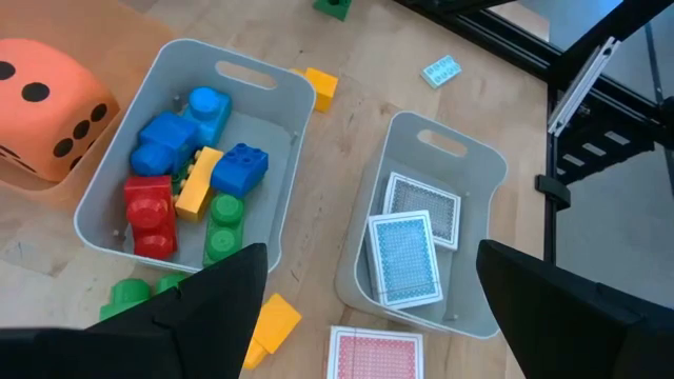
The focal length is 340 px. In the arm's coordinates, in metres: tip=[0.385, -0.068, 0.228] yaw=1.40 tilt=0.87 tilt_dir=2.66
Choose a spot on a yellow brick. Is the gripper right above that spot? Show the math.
Yellow brick: at (276, 322)
Going straight down, the gripper lands at: (270, 319)
Offset right in the image ≈ 0.006 m
Offset up in the image ≈ -0.003 m
Image right, in the arm's axes = (cos(yaw), sin(yaw)) = (cos(1.40), sin(1.40)) = (0.170, 0.985)
Image up, in the arm's axes = (-sin(yaw), cos(yaw)) = (-0.985, 0.170)
Move = offset right × image right + offset up × image up = 0.006 × (0.170, 0.985) + (-0.003) × (-0.985, 0.170) = (0.004, 0.005) m
New position = tip + move = (0.385, -0.068) + (0.004, 0.005) = (0.389, -0.063) m
Length of the move = √(0.004² + 0.005²) = 0.006 m
Lined up (within 0.02 m)? 0.006 < 0.02, so yes
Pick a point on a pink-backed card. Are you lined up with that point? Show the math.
Pink-backed card: at (375, 353)
Going straight down, the gripper lands at: (270, 319)
Offset right in the image ≈ 0.097 m
Offset up in the image ≈ -0.024 m
Image right, in the arm's axes = (cos(yaw), sin(yaw)) = (cos(1.40), sin(1.40)) = (0.170, 0.985)
Image up, in the arm's axes = (-sin(yaw), cos(yaw)) = (-0.985, 0.170)
Move = offset right × image right + offset up × image up = 0.097 × (0.170, 0.985) + (-0.024) × (-0.985, 0.170) = (0.040, 0.091) m
New position = tip + move = (0.385, -0.068) + (0.040, 0.091) = (0.425, 0.023) m
Length of the move = √(0.040² + 0.091²) = 0.099 m
Lined up (within 0.02 m)? 0.099 ≥ 0.02, so no
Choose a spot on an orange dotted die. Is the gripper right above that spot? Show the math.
Orange dotted die: at (47, 105)
Going straight down, the gripper lands at: (270, 319)
Offset right in the image ≈ -0.178 m
Offset up in the image ≈ 0.130 m
Image right, in the arm's axes = (cos(yaw), sin(yaw)) = (cos(1.40), sin(1.40)) = (0.170, 0.985)
Image up, in the arm's axes = (-sin(yaw), cos(yaw)) = (-0.985, 0.170)
Move = offset right × image right + offset up × image up = -0.178 × (0.170, 0.985) + 0.130 × (-0.985, 0.170) = (-0.158, -0.153) m
New position = tip + move = (0.385, -0.068) + (-0.158, -0.153) = (0.227, -0.221) m
Length of the move = √((-0.158)² + (-0.153)²) = 0.220 m
Lined up (within 0.02 m)? 0.220 ≥ 0.02, so no
